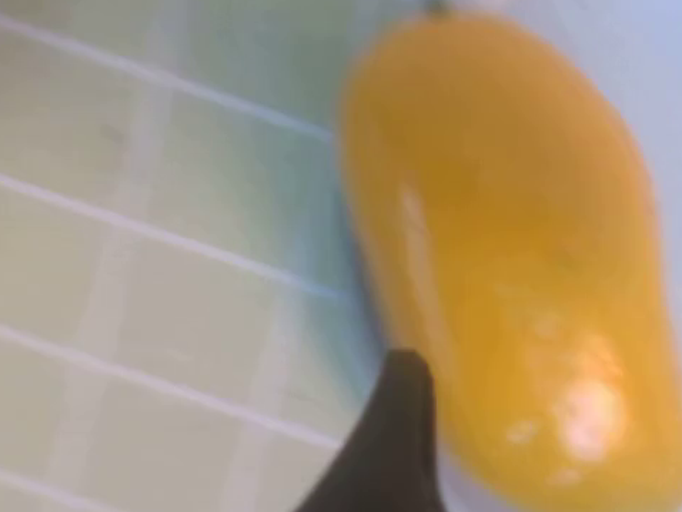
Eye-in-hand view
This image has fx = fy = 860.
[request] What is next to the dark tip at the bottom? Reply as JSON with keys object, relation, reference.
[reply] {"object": "smooth yellow-orange object", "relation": "next to", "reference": "dark tip"}
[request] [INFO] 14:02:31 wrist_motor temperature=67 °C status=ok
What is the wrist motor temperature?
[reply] 67 °C
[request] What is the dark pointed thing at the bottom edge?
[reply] Probably a gripper finger
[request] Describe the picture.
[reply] A blurry close-up shows a shiny yellow-orange, mango-like object beside a pale surface with white crossing lines, with a dark gripper tip at the bottom edge.
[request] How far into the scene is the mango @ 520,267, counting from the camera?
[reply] Roughly 17.9 cm from the viewpoint.
